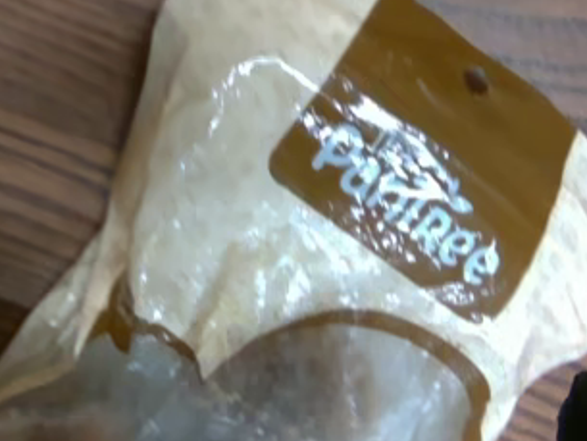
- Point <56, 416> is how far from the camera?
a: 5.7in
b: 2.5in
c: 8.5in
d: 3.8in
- a: 5.7in
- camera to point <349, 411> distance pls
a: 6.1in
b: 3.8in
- a: 6.1in
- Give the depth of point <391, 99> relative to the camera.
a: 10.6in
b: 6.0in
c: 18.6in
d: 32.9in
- b: 6.0in
